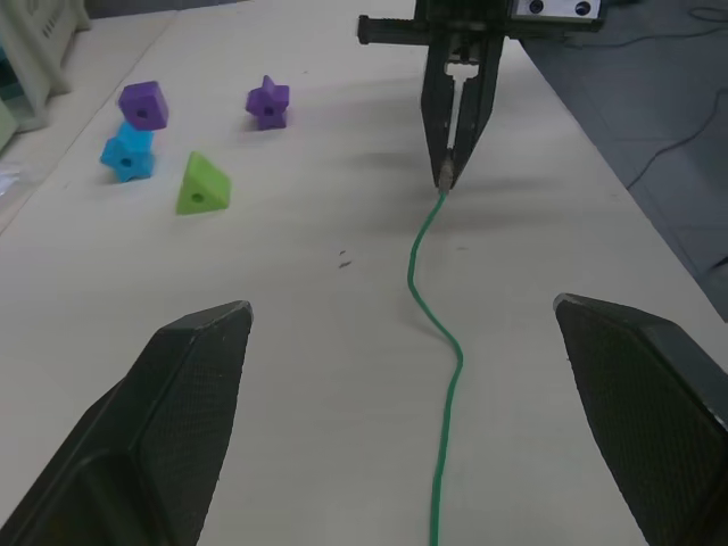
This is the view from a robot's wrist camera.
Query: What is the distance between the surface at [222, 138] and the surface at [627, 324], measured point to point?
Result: Just about 33.7 centimeters.
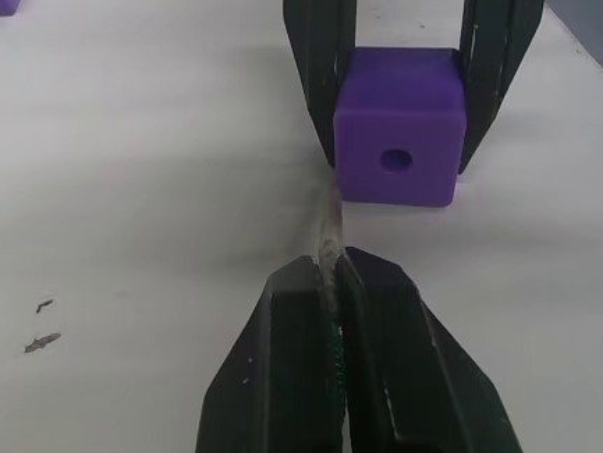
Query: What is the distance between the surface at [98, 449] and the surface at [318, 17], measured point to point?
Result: Just about 10.3 centimeters.
